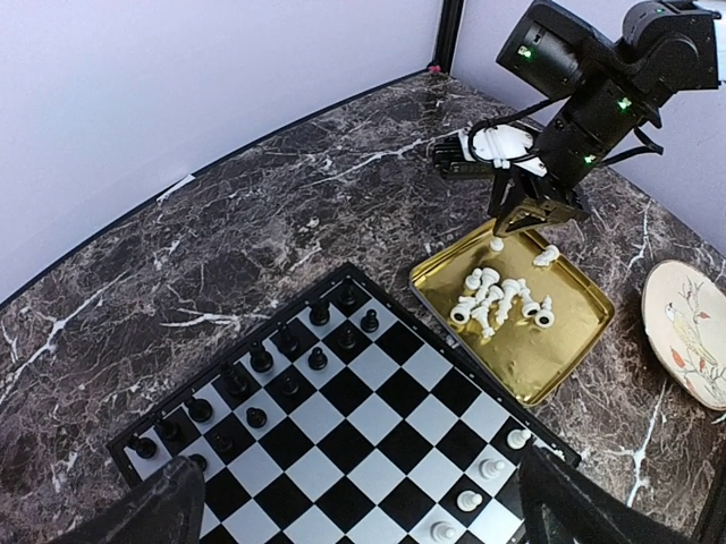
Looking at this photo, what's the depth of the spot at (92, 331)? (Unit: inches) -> 13 in
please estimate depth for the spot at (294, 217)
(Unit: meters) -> 0.43 m
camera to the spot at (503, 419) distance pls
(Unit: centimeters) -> 29 cm
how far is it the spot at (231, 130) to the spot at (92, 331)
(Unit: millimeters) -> 325 mm
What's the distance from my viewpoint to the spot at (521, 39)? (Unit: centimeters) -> 23 cm
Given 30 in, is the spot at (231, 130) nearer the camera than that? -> Yes
